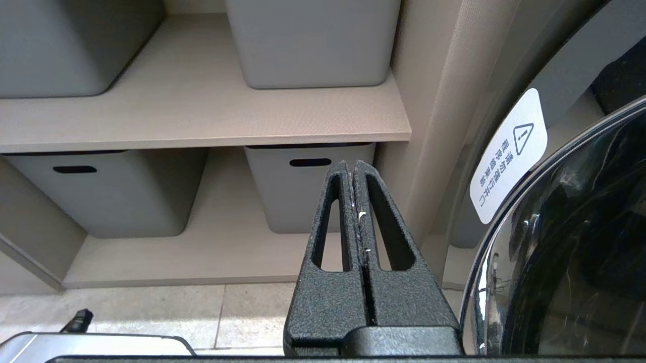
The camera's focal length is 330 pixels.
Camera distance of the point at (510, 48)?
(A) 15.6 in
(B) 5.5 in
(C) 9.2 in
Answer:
C
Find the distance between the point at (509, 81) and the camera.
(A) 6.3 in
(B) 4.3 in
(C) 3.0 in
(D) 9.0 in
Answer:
D
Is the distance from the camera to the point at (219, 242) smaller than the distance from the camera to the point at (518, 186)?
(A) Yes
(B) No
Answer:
B
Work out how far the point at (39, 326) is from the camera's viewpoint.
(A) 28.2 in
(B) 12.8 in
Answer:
A
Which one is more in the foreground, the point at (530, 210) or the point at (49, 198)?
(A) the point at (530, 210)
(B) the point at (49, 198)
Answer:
A
